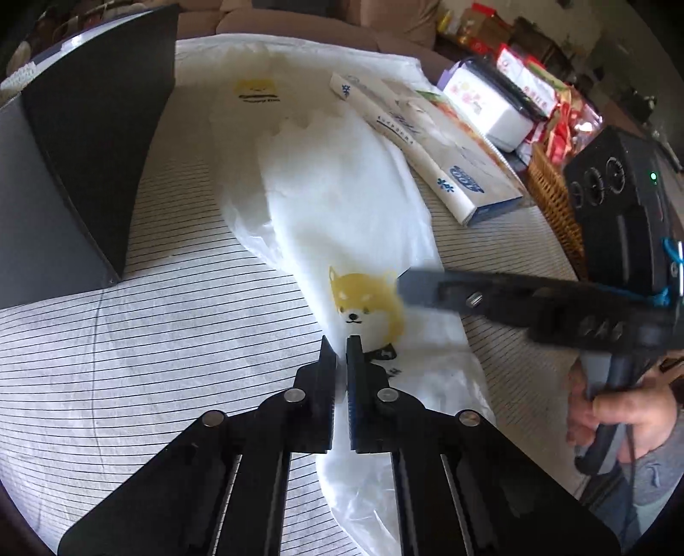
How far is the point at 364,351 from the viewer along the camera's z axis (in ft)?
0.42

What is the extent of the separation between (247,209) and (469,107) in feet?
1.49

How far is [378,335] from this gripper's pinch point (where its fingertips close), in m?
0.02

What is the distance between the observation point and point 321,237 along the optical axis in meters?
0.13

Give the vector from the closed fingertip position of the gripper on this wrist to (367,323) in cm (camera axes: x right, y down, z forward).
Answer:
(1.5, -1.0, 0.1)

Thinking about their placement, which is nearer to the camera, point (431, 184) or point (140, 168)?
point (140, 168)

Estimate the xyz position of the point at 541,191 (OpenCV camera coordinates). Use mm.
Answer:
(311, -130, 302)

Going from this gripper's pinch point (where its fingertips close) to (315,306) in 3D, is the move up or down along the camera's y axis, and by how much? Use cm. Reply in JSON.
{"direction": "up", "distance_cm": 2.0}

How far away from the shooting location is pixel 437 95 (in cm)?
39.7

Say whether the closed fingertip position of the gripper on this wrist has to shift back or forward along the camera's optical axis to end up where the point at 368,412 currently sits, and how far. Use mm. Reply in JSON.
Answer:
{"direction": "back", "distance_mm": 55}

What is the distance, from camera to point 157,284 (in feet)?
0.39

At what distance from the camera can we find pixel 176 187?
0.15 m

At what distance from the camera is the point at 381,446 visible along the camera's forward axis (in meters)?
0.07

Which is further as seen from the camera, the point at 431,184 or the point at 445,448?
the point at 431,184

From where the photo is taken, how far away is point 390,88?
291mm

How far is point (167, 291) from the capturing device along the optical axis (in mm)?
119

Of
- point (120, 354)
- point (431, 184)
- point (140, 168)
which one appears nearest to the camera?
point (120, 354)

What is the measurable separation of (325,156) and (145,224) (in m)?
0.12

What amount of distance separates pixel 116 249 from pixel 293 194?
10.5 centimetres

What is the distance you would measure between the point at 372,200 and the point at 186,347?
0.12 metres

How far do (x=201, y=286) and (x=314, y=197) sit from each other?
0.254ft

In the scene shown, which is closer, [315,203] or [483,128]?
[315,203]

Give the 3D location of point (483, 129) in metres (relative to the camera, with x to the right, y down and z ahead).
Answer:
(0.252, -0.256, 0.360)

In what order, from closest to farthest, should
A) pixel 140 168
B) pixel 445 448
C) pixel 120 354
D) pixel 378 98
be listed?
pixel 445 448
pixel 120 354
pixel 140 168
pixel 378 98

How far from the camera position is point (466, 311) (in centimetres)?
10.6

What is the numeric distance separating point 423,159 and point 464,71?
0.36m

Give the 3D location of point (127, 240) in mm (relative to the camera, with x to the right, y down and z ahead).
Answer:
(-129, -22, 121)
